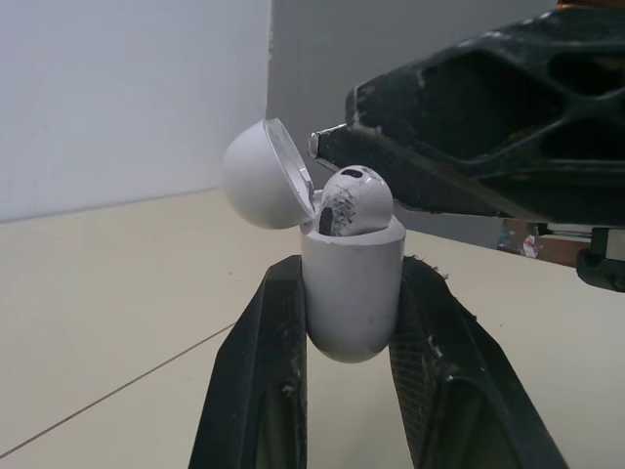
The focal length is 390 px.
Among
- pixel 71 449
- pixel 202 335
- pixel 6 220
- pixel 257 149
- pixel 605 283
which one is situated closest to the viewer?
pixel 257 149

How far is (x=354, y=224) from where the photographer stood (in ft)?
0.225

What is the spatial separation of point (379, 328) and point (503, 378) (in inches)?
0.88

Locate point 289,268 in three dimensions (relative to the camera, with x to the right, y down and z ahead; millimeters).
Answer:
(-5, 7, 82)

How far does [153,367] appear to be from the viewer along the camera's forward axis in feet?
0.833

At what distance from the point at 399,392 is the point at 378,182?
0.043 m

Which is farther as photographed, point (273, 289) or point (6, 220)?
point (6, 220)

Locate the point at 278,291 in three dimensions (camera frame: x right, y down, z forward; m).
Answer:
(-0.007, 0.011, 0.074)

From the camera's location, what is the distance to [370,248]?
0.216 feet

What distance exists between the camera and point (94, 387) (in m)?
0.232

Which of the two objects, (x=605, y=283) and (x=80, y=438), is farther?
(x=80, y=438)

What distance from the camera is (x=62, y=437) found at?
198mm

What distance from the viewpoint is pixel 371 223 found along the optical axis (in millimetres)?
69

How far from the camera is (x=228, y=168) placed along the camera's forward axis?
0.229 feet

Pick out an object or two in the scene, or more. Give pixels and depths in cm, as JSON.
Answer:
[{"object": "case", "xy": [353, 292], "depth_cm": 6.9}]

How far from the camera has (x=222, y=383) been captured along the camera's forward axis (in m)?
0.060

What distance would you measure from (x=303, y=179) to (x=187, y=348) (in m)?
0.240

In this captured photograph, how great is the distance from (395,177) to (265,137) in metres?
0.027
